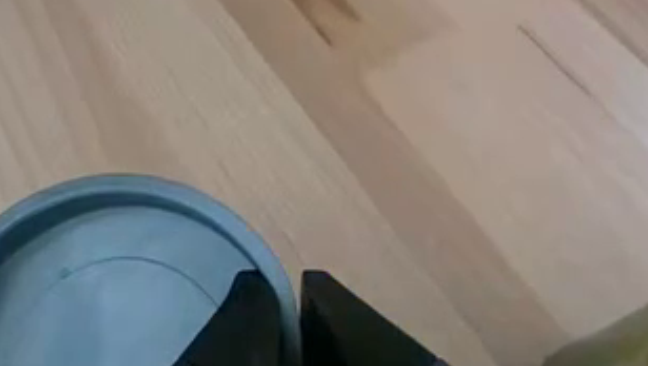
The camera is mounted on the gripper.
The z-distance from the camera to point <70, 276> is 0.112 meters.
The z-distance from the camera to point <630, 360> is 0.158 meters.
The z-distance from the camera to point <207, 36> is 0.219 meters.
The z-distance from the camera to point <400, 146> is 0.256 meters.
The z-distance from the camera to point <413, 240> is 0.240 meters.
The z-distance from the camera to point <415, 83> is 0.269 meters.
